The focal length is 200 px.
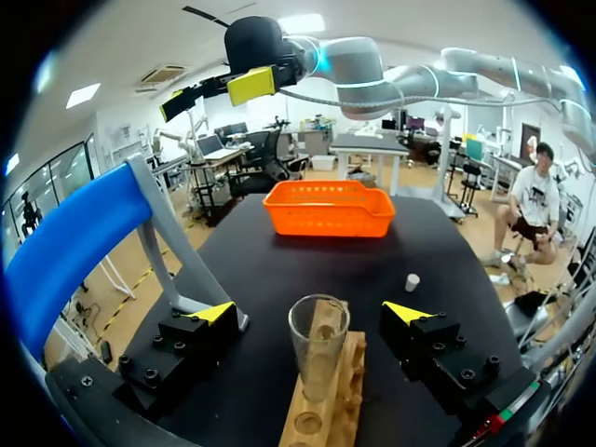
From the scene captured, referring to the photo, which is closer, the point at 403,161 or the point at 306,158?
the point at 306,158

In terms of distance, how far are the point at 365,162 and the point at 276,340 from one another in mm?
4175

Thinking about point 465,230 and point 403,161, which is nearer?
point 465,230

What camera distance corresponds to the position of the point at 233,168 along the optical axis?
293.3 cm

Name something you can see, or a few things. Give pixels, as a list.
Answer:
- test tube [318,348]

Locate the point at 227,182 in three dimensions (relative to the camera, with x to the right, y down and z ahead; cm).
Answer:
(-106.5, -66.8, 243.1)

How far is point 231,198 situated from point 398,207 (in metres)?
2.387

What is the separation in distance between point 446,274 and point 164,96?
5.848 meters

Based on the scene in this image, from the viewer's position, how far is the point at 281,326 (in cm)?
27.3

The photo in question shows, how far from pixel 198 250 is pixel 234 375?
329 millimetres

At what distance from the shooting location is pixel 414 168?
3647 mm

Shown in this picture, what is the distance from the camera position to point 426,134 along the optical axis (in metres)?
3.779

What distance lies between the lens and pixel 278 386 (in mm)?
193

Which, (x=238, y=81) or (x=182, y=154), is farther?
(x=182, y=154)

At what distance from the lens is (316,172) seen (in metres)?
3.425

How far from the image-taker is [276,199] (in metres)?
0.504

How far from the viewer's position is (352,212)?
1.314 ft

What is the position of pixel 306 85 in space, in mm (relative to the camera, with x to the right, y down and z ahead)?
(-17, -3704, 3942)
